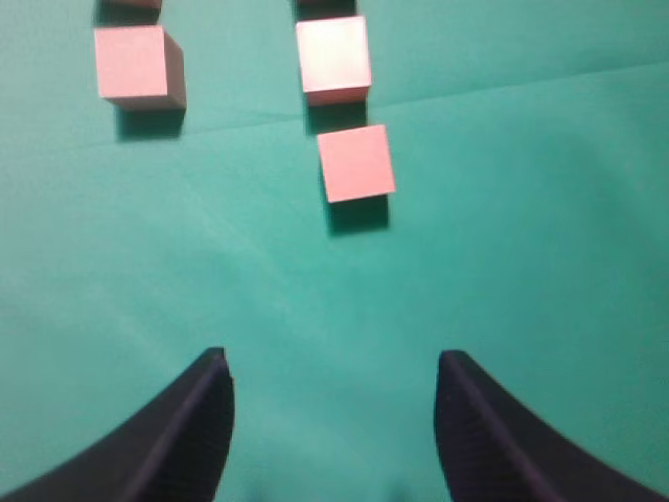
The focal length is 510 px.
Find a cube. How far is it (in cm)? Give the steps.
Position in the image: (140, 60)
Opposite edges: (98, 70), (183, 66)
Span in the image = √((183 − 98)² + (70 − 66)²) = 85 px
Real span ≈ 3.7 cm
Depth = focal length × real span ÷ span in the image = 510 × 3.7 ÷ 85 = 22.2 cm
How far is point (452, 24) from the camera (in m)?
0.246
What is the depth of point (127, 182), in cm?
24.6
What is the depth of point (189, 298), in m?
0.248
